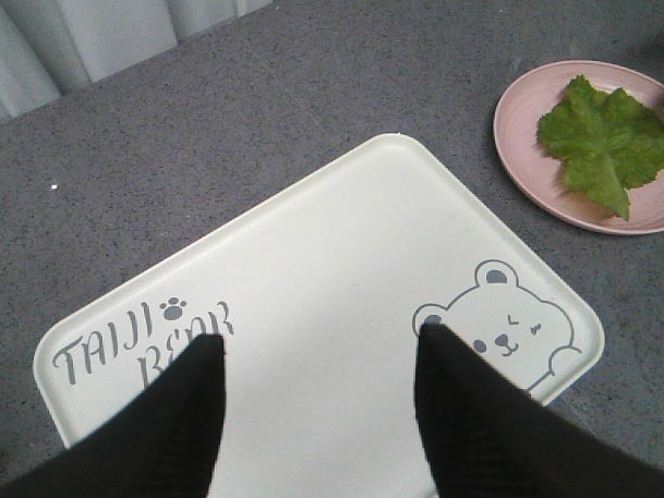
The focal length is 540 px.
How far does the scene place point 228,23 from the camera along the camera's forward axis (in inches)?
23.87

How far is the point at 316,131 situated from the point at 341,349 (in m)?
0.23

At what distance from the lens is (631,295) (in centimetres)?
45.7

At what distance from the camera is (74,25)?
50.3 centimetres

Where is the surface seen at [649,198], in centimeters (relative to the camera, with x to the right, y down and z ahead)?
(28.8, -4.6, 49.9)

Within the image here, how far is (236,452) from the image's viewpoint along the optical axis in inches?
15.37

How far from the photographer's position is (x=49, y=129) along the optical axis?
529 millimetres

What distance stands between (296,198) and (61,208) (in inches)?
8.40

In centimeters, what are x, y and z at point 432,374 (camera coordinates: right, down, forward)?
(2.0, 2.5, 10.8)

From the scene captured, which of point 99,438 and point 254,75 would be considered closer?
point 99,438

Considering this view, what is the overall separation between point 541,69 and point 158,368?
45.6cm

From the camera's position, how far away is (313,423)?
1.314 feet

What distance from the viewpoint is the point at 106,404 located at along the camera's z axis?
40.2 centimetres

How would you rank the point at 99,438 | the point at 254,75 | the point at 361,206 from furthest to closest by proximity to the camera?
the point at 254,75 → the point at 361,206 → the point at 99,438

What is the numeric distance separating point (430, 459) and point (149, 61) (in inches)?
22.35

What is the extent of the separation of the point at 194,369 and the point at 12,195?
485 millimetres

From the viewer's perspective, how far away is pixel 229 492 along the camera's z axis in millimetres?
379

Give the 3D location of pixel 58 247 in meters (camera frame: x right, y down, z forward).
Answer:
(-0.238, -0.001, 0.466)

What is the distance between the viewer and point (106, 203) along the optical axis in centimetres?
48.9

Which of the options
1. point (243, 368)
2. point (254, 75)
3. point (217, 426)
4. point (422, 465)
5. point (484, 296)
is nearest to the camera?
point (217, 426)

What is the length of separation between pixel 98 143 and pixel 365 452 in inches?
14.89

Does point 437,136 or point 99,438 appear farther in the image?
point 437,136

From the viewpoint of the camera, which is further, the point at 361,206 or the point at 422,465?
the point at 361,206
